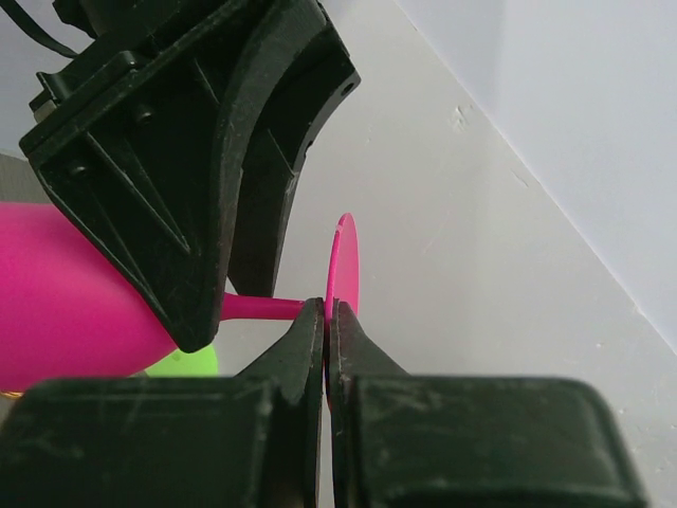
[request] Point x=62, y=249 is how far from the camera?
[reply] 5.8in
[request] Quick one: depth of point x=509, y=182?
[reply] 20.9in
[request] point x=445, y=282 further than 10in from cam
True or false?
[reply] true
[request] From the camera, how far is point x=605, y=443?
[reply] 1.2in
[request] Estimate how far point x=255, y=96 lies from point x=62, y=249 in the physical scene.
[reply] 3.5in
[request] Which is closer to where the photo was taken from, point x=275, y=215 or point x=255, y=96?
[reply] point x=255, y=96
[request] How far from point x=275, y=215 is point x=605, y=443?
[reply] 6.6in
